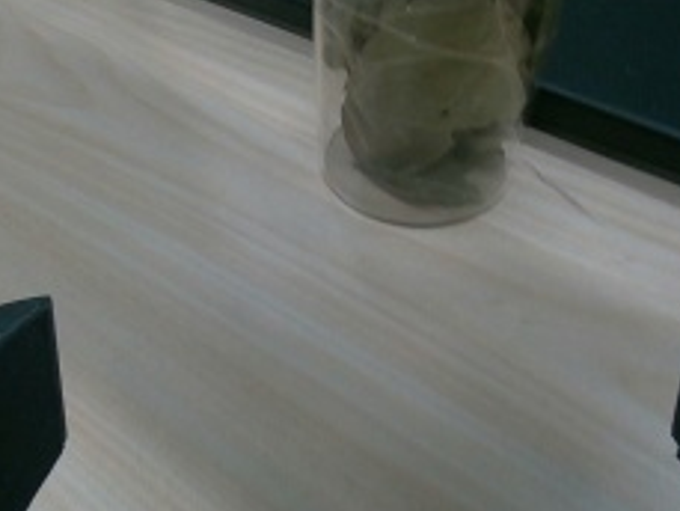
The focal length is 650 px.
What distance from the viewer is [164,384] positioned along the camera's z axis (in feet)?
0.559

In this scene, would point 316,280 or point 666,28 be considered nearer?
point 316,280

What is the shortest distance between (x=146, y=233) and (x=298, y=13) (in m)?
0.115

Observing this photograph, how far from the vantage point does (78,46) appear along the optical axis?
26.8cm

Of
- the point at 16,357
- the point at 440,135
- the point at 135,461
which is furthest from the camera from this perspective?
the point at 440,135

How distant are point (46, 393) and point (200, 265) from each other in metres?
0.118

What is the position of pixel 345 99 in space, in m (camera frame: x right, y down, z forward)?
(0.001, -0.044, 0.184)

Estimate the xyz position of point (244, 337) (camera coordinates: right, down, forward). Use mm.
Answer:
(-27, 23, 180)

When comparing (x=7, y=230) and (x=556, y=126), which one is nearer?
(x=7, y=230)

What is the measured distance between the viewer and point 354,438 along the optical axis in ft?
0.532

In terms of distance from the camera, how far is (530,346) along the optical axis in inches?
7.05

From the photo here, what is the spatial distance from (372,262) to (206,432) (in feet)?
0.232

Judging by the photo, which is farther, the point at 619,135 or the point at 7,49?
the point at 7,49

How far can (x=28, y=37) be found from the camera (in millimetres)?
272

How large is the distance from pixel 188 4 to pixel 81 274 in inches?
5.92

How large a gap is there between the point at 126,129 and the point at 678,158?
7.38 inches

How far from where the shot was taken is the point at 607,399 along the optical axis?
0.557ft

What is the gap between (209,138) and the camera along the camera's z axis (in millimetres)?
232

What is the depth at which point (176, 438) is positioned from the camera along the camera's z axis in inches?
6.35

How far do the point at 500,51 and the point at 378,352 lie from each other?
0.084 m

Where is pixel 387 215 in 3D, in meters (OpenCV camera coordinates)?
(0.015, -0.012, 0.205)

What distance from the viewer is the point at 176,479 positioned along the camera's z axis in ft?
0.507

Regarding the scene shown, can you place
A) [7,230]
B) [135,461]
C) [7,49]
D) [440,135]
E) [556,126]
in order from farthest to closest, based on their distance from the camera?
[7,49], [556,126], [7,230], [440,135], [135,461]
